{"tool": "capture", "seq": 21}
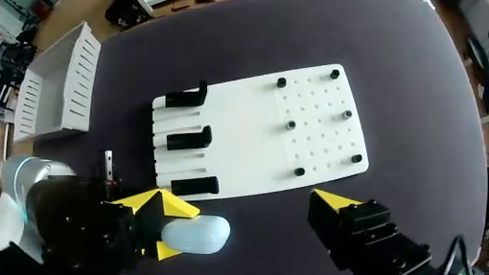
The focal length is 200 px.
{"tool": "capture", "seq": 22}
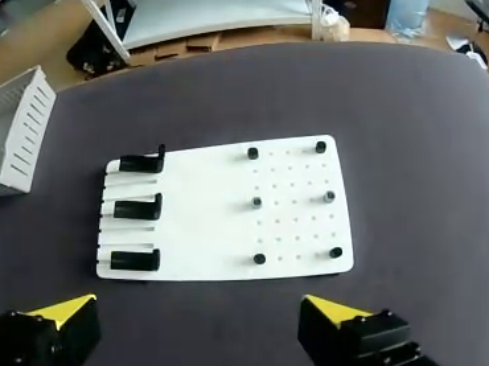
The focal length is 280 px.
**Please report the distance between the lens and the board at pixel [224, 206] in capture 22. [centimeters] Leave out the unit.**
31.1

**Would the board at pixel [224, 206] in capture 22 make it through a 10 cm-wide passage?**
No

